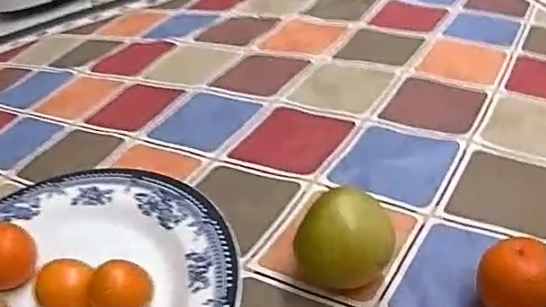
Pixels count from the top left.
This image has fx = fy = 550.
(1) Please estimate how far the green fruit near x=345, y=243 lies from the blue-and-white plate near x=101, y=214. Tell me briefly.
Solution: Close to 0.164 meters.
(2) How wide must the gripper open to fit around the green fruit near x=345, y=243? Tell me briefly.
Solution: Somewhere near 0.044 meters.
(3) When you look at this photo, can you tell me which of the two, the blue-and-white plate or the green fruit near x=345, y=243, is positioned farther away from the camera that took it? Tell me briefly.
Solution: That's the blue-and-white plate.
